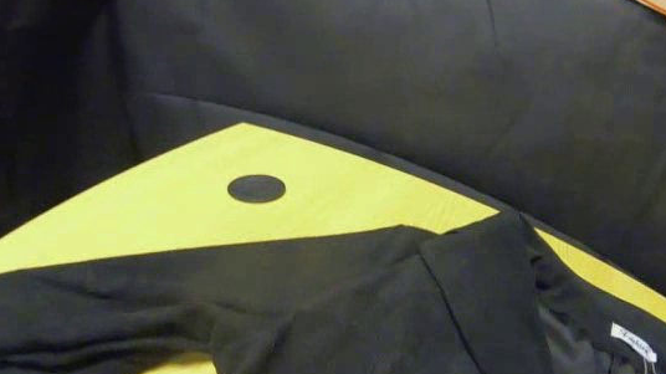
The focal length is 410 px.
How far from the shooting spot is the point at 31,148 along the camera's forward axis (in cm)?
59.0

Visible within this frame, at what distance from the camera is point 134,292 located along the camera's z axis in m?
0.218

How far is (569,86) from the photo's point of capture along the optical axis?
1.463 feet

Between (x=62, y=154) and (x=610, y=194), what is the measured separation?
86.5 centimetres

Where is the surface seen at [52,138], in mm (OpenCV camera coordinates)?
(-477, -143, 612)

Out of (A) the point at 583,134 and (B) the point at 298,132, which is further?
(B) the point at 298,132

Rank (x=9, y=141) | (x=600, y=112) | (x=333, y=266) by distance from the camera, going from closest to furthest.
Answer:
(x=333, y=266), (x=600, y=112), (x=9, y=141)

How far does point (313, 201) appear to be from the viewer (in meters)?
0.371

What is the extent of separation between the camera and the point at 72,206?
0.319m

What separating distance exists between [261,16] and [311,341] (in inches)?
19.50

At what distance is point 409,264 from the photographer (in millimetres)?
282

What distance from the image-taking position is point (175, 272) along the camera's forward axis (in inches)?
9.50

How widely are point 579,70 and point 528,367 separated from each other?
417 mm

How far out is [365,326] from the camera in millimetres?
224

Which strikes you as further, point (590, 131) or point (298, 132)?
point (298, 132)

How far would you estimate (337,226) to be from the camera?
1.101 feet

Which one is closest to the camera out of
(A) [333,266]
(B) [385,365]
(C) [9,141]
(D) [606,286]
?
(B) [385,365]

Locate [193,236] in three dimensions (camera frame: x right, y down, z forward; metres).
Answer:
(-0.104, 0.039, 0.295)

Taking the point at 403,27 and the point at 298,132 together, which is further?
the point at 298,132

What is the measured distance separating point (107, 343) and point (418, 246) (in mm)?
226

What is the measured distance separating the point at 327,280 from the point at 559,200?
16.10 inches

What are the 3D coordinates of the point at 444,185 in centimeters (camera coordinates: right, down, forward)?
(14.7, -0.9, 53.9)

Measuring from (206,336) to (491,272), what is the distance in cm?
20.0
